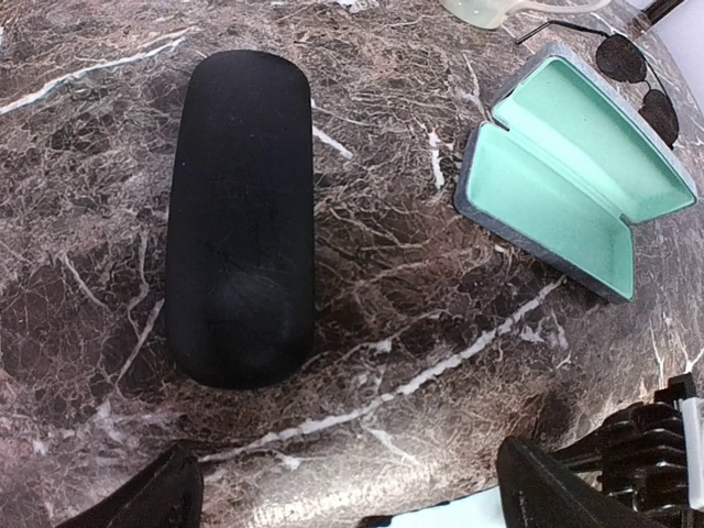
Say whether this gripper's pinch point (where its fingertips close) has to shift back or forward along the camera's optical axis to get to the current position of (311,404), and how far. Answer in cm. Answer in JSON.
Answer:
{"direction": "forward", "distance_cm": 7.4}

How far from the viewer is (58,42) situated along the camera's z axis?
169 millimetres

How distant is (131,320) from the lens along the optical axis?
0.15m

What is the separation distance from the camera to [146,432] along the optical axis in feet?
0.47

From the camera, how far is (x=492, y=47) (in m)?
0.26

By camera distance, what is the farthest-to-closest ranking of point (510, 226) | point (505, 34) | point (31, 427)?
point (505, 34), point (510, 226), point (31, 427)

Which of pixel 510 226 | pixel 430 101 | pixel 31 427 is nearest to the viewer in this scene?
pixel 31 427

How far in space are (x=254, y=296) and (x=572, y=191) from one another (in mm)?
228

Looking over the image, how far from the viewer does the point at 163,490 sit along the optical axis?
7.0cm

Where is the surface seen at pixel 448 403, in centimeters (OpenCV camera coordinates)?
(5.5, 7.2, 18.3)

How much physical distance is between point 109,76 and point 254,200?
0.14 m

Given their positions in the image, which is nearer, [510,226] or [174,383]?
[174,383]

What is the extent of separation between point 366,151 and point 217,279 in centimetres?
11.6

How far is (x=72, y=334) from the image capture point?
14.3 cm

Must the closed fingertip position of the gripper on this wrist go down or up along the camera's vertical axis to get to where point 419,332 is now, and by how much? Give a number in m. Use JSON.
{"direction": "up", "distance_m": 0.020}

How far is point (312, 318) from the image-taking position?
0.15m

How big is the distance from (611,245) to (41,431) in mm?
384

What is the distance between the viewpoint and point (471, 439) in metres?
0.18

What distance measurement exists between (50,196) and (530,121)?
28.5cm

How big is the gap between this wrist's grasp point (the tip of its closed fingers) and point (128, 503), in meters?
0.06

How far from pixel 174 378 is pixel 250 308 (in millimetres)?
57

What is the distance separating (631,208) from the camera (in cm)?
23.2

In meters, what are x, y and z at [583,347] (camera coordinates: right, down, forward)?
(0.164, 0.055, 0.217)

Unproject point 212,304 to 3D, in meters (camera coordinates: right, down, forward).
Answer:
(-0.047, 0.014, 0.130)

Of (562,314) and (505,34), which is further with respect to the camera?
(505,34)

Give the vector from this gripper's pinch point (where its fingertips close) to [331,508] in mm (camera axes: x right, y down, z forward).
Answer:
(-8, 63, 63)
